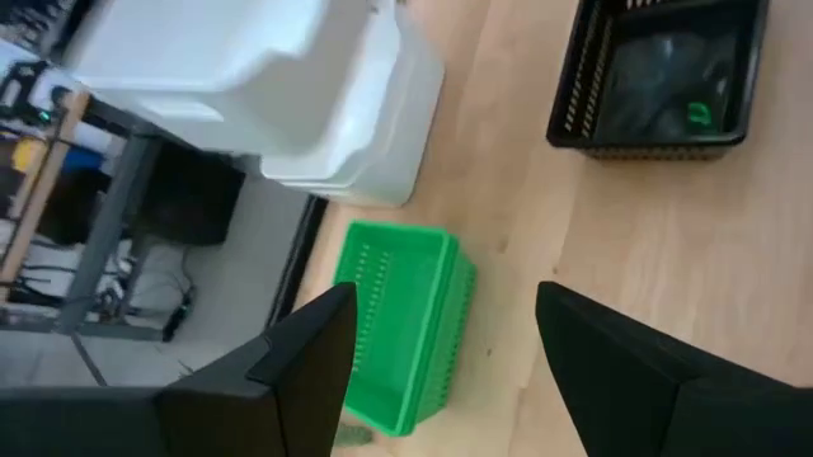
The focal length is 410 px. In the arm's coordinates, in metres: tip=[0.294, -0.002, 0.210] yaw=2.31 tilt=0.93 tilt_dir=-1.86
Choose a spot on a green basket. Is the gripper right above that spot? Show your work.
Green basket: pixel (408, 267)
Spot straight below the gripper: (615, 367)
Offset right in the image ≈ -0.167 m
Offset up in the image ≈ 0.103 m
Image right, in the arm's axes = (cos(yaw), sin(yaw)) = (cos(2.31), sin(2.31)) = (-0.674, 0.739)
Image up, in the arm's axes = (-sin(yaw), cos(yaw)) = (-0.739, -0.674)
Move = offset right * image right + offset up * image up = -0.167 * (-0.674, 0.739) + 0.103 * (-0.739, -0.674) = (0.036, -0.193) m
Goal = tip + move = (0.294, -0.002) + (0.036, -0.193) = (0.330, -0.195) m
Distance to move = sqrt(0.036^2 + (-0.193)^2) = 0.196 m
Lined up (within 0.02 m)? 0.196 >= 0.02, so no
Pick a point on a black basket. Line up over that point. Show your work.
Black basket: pixel (614, 20)
Spot straight below the gripper: (615, 367)
Offset right in the image ≈ 0.056 m
Offset up in the image ≈ 0.269 m
Image right, in the arm's axes = (cos(yaw), sin(yaw)) = (cos(2.31), sin(2.31)) = (-0.674, 0.739)
Image up, in the arm's axes = (-sin(yaw), cos(yaw)) = (-0.739, -0.674)
Move = offset right * image right + offset up * image up = 0.056 * (-0.674, 0.739) + 0.269 * (-0.739, -0.674) = (-0.237, -0.140) m
Goal = tip + move = (0.294, -0.002) + (-0.237, -0.140) = (0.057, -0.142) m
Distance to move = sqrt((-0.237)^2 + (-0.140)^2) = 0.275 m
Lined up already (within 0.02 m)? 0.275 >= 0.02, so no
